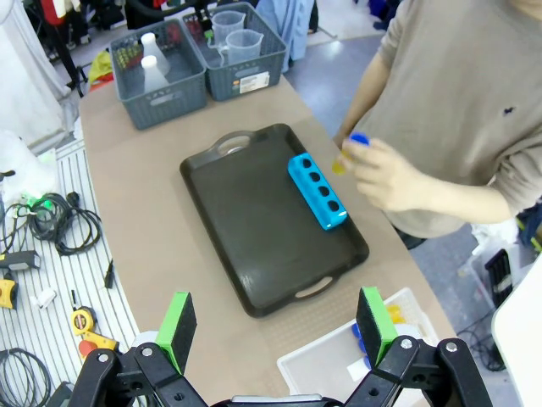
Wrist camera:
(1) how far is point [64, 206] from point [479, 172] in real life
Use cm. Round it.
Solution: 104
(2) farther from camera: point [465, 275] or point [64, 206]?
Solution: point [465, 275]
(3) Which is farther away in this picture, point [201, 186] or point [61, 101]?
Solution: point [61, 101]
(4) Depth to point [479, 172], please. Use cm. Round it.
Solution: 49
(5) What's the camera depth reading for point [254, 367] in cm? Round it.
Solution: 54
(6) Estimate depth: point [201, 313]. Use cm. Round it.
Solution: 57
